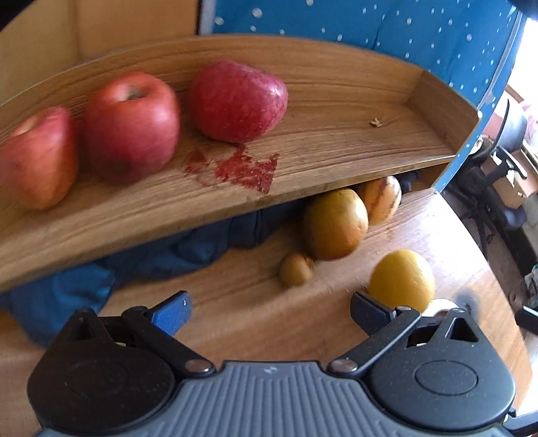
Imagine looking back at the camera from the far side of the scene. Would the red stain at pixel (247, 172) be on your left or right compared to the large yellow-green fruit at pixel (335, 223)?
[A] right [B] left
[A]
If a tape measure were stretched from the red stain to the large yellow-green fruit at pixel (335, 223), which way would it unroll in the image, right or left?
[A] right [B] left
[A]
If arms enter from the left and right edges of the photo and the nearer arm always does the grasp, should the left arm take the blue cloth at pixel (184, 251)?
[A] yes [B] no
[A]
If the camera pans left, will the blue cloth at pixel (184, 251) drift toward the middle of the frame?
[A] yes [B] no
[A]
